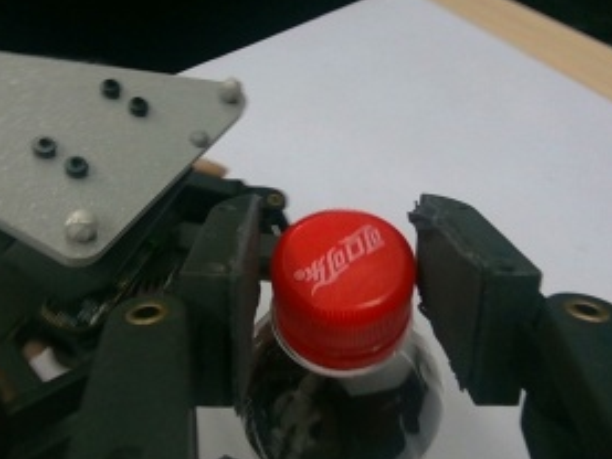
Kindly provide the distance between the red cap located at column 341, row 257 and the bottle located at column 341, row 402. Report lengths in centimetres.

They're about 4.1 centimetres apart.

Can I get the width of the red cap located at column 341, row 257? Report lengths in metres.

Somewhere near 0.031 metres.

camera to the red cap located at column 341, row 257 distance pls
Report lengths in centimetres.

Estimated at 11.4 centimetres.

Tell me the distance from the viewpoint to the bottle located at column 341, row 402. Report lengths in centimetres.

Roughly 12.5 centimetres.

